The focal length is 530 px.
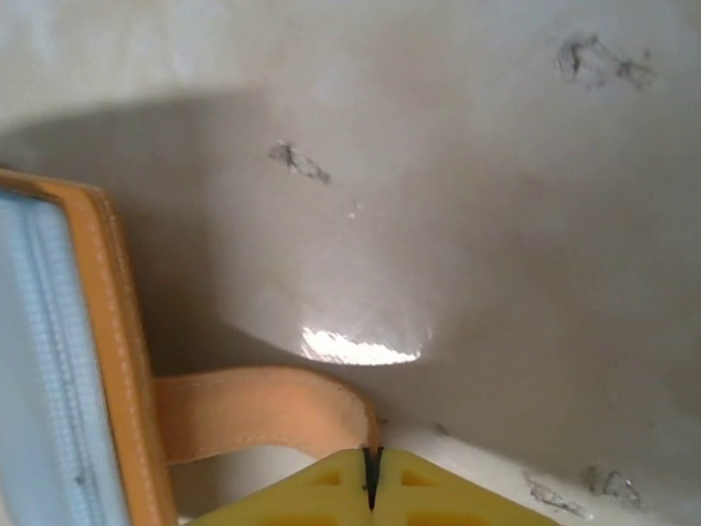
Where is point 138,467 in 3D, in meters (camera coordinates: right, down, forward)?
(-0.044, 0.042, 0.109)

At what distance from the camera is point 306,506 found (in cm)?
7.1

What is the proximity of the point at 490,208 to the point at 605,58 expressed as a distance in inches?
1.10

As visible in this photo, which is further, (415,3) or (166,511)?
(166,511)

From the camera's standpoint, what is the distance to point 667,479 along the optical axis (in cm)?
8.6

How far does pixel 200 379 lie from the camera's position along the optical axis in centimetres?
12.2

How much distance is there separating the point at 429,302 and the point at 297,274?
0.093 feet

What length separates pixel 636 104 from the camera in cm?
7.6

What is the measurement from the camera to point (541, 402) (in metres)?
0.09

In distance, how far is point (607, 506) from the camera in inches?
3.63

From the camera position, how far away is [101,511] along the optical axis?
111mm

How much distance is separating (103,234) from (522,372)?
0.08m

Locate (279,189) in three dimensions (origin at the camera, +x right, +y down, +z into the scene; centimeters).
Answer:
(-1.4, -1.4, 10.6)

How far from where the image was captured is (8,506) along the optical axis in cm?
14.3

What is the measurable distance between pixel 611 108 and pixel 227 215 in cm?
7.5

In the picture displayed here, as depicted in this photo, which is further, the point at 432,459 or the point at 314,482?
the point at 432,459

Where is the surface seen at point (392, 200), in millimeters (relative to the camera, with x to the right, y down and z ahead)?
(8, -11, 96)

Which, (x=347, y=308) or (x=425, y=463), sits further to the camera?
(x=347, y=308)

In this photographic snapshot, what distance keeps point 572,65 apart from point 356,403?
7.3 cm

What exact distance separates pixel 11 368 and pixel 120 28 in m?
0.08

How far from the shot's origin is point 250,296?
116 millimetres
